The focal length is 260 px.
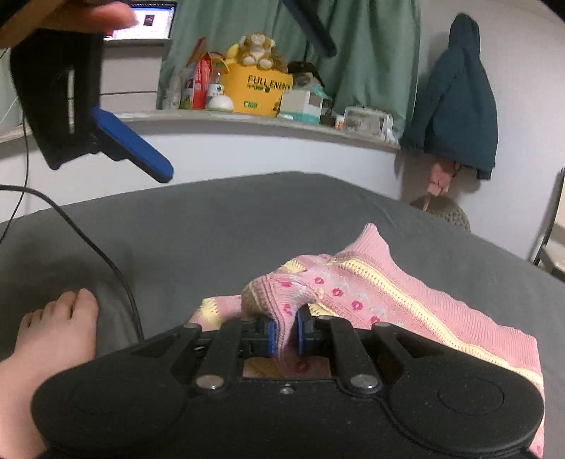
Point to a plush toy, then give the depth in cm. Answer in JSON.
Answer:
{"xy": [256, 49], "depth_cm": 86.8}

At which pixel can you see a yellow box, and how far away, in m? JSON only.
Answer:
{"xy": [258, 94], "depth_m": 0.959}

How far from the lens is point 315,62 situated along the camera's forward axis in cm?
131.0

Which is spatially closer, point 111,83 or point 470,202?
point 111,83

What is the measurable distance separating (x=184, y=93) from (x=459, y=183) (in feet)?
5.376

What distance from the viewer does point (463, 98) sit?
92.0 centimetres

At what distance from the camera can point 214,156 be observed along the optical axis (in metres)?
0.561

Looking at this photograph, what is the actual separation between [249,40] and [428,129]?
0.946 metres

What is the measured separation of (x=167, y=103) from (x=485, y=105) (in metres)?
1.444

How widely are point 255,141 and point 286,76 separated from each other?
64.3 cm

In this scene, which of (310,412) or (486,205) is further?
(486,205)

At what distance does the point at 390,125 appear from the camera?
1.167 metres

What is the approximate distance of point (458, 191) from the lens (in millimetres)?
1442

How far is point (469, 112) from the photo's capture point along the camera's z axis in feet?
3.068

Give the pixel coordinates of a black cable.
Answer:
(89,243)

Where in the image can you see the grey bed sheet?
[212,226]

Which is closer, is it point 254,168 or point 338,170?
point 254,168

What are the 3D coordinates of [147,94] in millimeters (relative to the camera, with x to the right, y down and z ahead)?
(-270, -293, 393)

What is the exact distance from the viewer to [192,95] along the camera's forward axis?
89.0 cm

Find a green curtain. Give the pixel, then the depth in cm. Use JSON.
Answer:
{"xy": [371, 53], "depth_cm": 110.4}

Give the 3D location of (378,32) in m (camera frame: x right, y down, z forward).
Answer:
(0.480, -1.145, 1.005)

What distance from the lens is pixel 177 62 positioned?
86.0cm

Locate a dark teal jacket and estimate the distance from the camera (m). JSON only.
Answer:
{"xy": [456, 102], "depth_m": 0.949}
